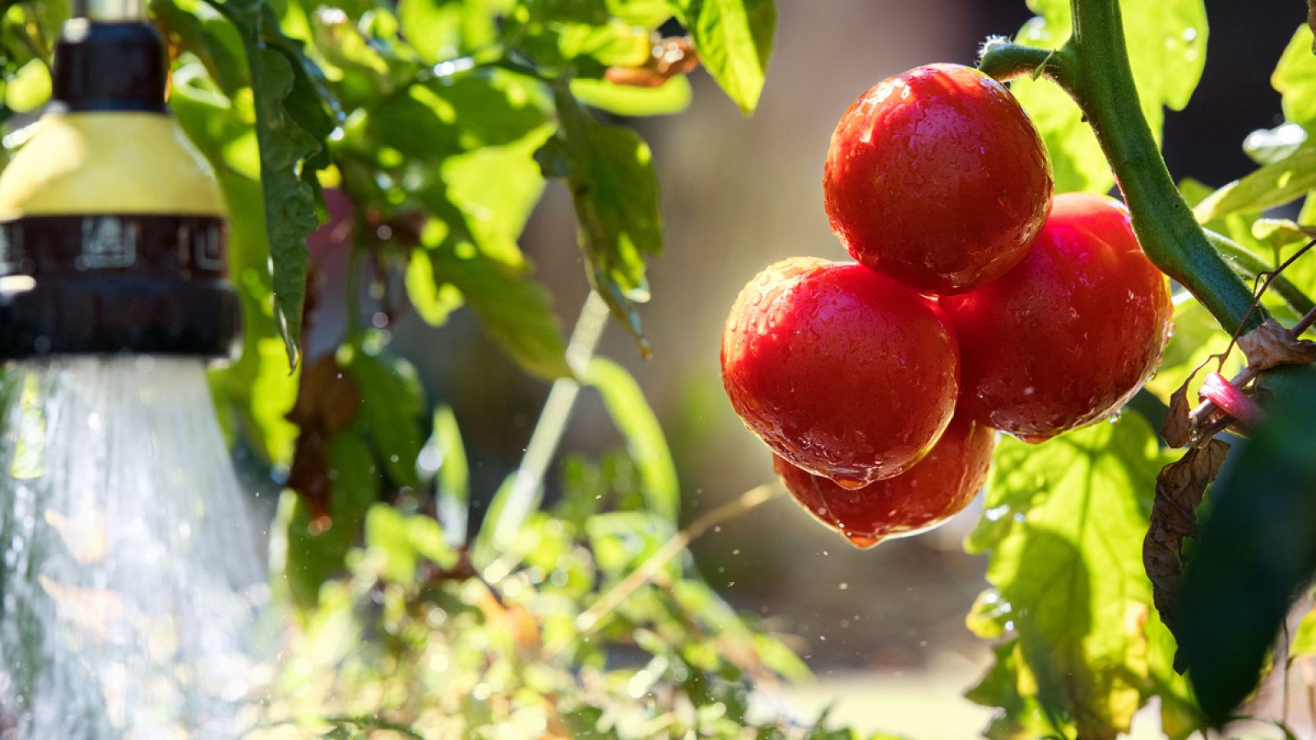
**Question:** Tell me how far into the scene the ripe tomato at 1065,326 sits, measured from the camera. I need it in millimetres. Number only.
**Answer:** 420

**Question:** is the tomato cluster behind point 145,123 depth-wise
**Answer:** No.

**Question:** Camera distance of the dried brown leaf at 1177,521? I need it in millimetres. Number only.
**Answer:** 385

